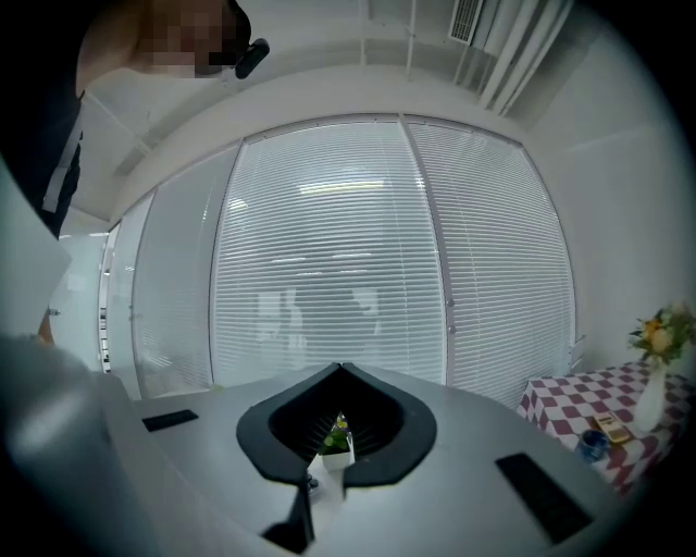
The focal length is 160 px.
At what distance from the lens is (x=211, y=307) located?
0.661 m

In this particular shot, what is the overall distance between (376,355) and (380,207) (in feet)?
1.983

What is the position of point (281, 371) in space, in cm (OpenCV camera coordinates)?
(-27.4, 37.4, 60.4)

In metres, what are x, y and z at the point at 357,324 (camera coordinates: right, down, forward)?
(0.037, 0.165, 0.609)

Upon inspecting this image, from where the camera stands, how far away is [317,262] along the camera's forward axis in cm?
65.3

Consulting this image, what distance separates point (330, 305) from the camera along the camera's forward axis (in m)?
0.627

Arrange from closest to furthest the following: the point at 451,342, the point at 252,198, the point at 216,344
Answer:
the point at 451,342 → the point at 216,344 → the point at 252,198

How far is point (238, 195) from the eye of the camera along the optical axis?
0.737m

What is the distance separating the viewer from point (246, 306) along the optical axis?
65.3 cm

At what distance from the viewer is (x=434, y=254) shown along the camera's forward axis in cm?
61.9

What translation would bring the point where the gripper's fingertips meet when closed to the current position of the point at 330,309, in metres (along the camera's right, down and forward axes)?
(-0.060, 0.056, 0.518)

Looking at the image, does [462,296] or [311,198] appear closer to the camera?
[462,296]

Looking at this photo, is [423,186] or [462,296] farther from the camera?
[423,186]

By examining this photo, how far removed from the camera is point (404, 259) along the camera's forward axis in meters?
0.627

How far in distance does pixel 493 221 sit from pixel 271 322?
1118mm

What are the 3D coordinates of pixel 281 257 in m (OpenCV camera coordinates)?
(-0.283, -0.102, 0.669)

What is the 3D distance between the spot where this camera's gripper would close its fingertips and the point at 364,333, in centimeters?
52.2

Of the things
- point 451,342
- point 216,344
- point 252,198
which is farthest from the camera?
point 252,198

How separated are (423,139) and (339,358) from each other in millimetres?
1180

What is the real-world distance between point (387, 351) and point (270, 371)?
0.492 meters

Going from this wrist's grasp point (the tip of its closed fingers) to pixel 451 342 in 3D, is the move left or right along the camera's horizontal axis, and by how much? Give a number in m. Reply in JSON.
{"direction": "right", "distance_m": 0.421}

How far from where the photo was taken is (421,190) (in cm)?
65.8

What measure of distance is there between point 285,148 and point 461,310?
1.211 m

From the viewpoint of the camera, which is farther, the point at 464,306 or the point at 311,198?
the point at 311,198

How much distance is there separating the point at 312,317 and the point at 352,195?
0.549m

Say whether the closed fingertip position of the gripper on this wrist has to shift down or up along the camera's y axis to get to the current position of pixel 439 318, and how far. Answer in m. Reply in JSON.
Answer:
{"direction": "down", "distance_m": 0.092}

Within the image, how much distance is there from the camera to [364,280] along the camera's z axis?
62.9 centimetres
